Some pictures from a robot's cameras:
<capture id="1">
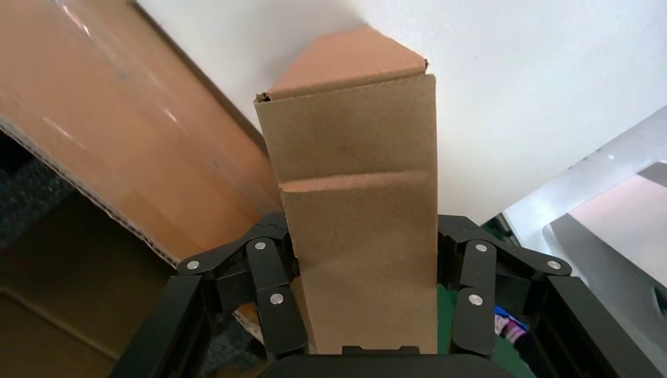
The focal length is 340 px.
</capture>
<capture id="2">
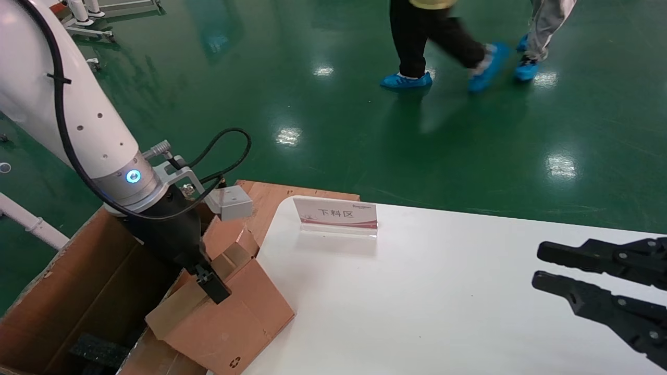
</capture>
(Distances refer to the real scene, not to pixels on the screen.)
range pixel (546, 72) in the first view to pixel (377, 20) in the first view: 104 mm
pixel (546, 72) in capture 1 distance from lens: 198 mm
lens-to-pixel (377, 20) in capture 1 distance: 183 mm
